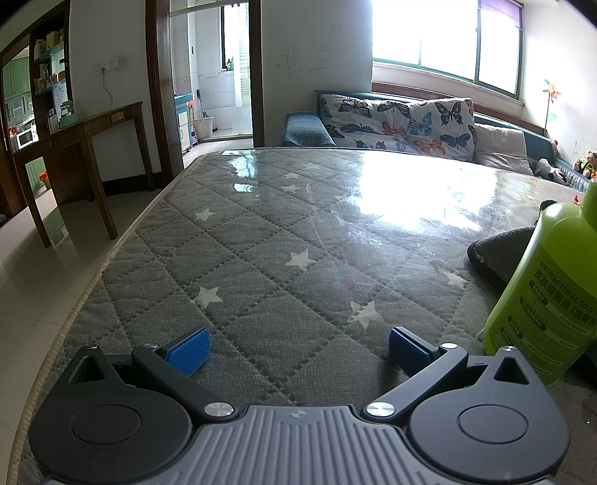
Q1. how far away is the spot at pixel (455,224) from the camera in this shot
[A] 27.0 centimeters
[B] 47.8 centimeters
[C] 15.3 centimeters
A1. [A]

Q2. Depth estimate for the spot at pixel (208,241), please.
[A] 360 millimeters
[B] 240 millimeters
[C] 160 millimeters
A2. [B]

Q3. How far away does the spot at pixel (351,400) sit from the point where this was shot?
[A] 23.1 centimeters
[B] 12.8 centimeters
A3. [B]

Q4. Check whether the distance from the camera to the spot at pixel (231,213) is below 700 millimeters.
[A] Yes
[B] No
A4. [A]

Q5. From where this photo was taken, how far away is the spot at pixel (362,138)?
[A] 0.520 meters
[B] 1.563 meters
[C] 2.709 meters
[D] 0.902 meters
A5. [B]

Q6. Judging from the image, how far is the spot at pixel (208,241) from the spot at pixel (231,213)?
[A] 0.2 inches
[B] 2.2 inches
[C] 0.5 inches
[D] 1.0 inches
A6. [B]

